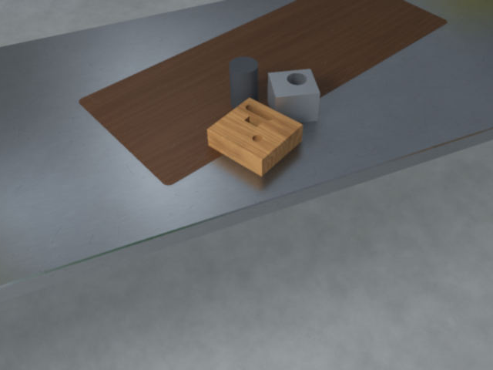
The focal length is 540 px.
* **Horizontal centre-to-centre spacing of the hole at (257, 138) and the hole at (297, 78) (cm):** 12.3 cm
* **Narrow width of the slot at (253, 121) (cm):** 1.3 cm
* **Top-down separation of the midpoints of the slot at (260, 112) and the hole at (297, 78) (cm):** 7.5 cm
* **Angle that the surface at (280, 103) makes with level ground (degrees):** 90 deg
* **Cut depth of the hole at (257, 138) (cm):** 0.7 cm
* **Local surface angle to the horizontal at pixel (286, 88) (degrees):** 0 deg
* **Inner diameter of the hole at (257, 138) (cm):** 1.4 cm
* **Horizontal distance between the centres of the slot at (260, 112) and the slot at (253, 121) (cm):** 2.3 cm
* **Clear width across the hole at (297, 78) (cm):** 3.0 cm
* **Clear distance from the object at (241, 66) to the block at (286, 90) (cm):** 1.5 cm
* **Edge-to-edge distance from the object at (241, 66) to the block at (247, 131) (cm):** 0.6 cm
